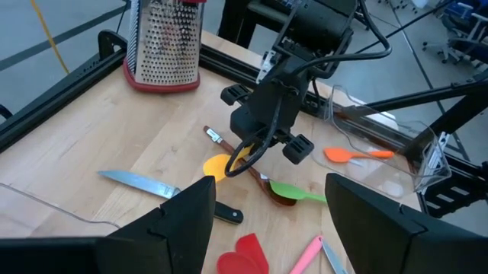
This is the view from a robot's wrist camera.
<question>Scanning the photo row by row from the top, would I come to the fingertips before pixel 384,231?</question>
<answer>Yes.</answer>
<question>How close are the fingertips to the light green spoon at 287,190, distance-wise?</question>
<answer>The straight-line distance between the gripper tips and the light green spoon at 287,190 is 13.2 inches.</answer>
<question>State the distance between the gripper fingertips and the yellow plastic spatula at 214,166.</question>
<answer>Measured at the fingertips, my distance to the yellow plastic spatula at 214,166 is 12.2 inches.</answer>
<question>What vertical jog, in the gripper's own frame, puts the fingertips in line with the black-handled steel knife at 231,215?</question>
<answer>Viewed through the wrist-mounted camera, the black-handled steel knife at 231,215 is displaced vertically from the gripper's boresight by 7.0 inches down.</answer>
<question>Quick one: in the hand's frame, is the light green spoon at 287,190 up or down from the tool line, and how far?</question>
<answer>The gripper's vertical error to the light green spoon at 287,190, expressed in its own frame, is 6.9 inches down.</answer>
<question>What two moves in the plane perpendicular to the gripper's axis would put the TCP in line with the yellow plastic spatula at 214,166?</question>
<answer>The alignment correction needed for the yellow plastic spatula at 214,166 in the gripper frame is 2.5 inches left and 5.0 inches down.</answer>
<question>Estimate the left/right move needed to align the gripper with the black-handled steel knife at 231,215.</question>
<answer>The TCP must translate sideways to align with the black-handled steel knife at 231,215, by 1.3 inches left.</answer>
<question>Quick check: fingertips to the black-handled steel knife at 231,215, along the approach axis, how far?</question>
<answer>Counting only the direction the gripper points, the black-handled steel knife at 231,215 is ahead of the jaw tips by 8.3 inches.</answer>
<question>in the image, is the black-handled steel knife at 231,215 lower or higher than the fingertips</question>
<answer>The black-handled steel knife at 231,215 is lower in the image.</answer>
